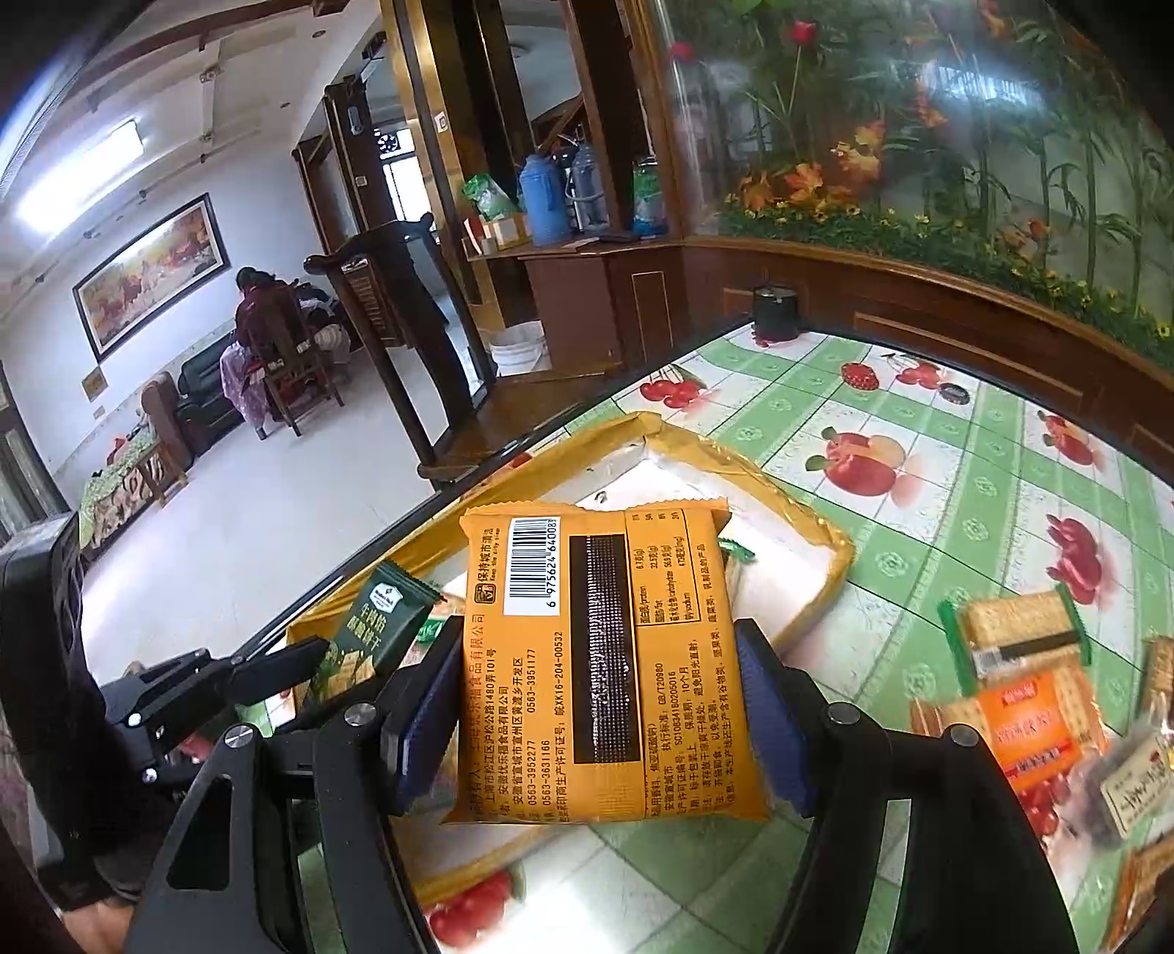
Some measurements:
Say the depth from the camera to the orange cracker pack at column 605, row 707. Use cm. 9.2 cm
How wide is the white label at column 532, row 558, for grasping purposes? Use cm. 1.4 cm
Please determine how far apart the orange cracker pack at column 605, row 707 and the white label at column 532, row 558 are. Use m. 0.042 m
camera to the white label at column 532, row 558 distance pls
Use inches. 4.5 in
